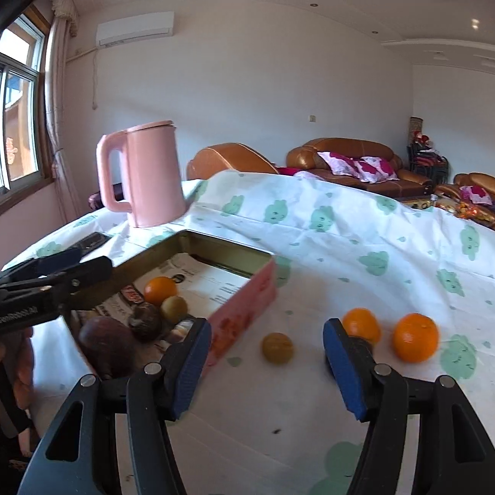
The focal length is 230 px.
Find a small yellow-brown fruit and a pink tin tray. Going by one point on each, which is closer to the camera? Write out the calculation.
Small yellow-brown fruit: pixel (277, 347), depth ~ 17.5 cm
Pink tin tray: pixel (248, 300), depth ~ 20.5 cm
Compare the depths: 17.5 < 20.5
Closer to the camera: small yellow-brown fruit
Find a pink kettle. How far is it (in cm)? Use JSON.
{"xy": [145, 179], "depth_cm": 40.0}
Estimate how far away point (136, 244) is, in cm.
36.6
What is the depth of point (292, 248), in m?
0.34
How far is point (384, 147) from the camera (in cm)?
297.2
